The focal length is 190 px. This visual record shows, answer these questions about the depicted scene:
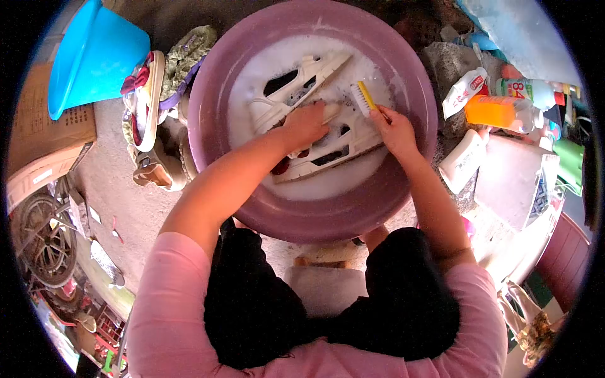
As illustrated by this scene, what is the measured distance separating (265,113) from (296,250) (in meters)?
0.421

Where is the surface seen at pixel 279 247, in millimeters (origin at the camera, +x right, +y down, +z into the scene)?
(-73, 203, 584)

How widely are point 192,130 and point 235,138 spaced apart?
0.105 metres

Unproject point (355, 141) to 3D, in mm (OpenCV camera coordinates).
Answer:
(111, -85, 385)

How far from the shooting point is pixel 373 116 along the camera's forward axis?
31.7 cm

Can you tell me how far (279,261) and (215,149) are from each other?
426mm

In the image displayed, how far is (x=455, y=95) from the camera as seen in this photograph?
0.239m

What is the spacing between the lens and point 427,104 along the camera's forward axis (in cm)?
28.9

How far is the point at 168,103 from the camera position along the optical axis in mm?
322

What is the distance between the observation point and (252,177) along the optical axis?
0.893 feet

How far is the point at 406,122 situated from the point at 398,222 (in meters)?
0.383

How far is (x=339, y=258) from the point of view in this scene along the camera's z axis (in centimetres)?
59.7

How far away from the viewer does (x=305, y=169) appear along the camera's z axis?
39.4cm

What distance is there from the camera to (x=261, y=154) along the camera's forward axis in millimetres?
278

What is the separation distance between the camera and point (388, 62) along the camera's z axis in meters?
0.303

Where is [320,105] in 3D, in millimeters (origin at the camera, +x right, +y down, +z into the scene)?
(36, -151, 355)
